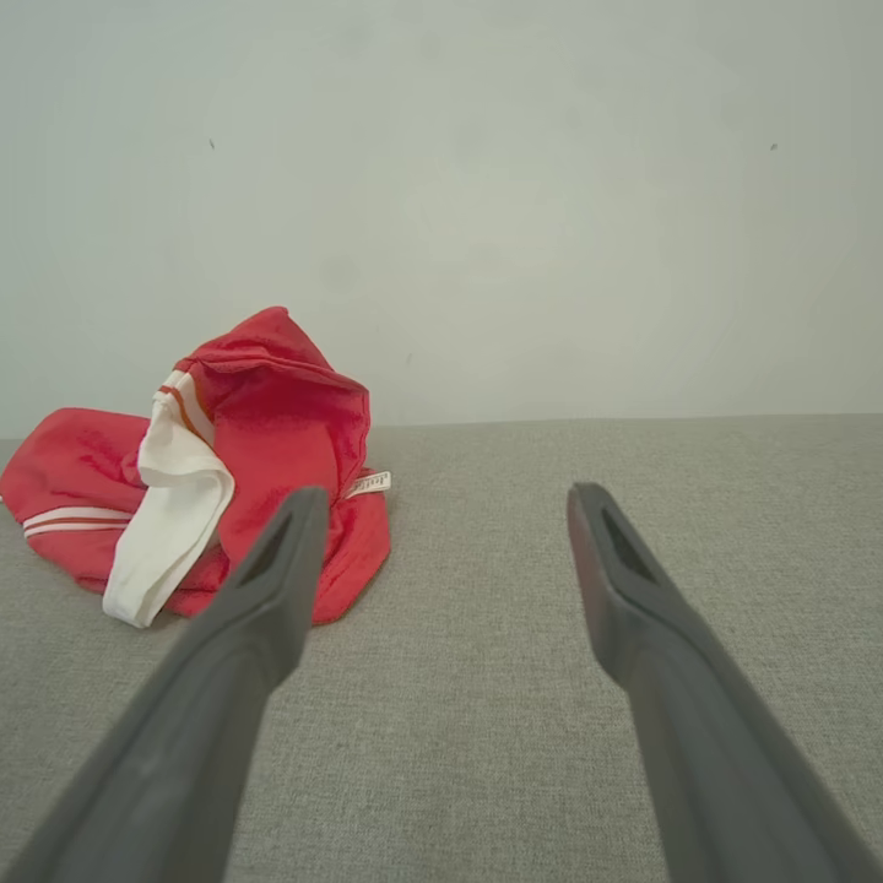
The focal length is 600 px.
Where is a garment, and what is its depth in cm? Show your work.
Location: (261, 431)
Edge pixels: (71, 577), (368, 431)
Apparent size = √((368 − 71)² + (577 − 431)²) = 331 px
Real size ≈ 16.7 cm
Depth = focal length × real size ÷ apparent size = 600 × 16.7 ÷ 331 = 30.3 cm
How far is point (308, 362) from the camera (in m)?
0.325
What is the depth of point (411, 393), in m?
0.702
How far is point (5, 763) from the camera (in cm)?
22.0
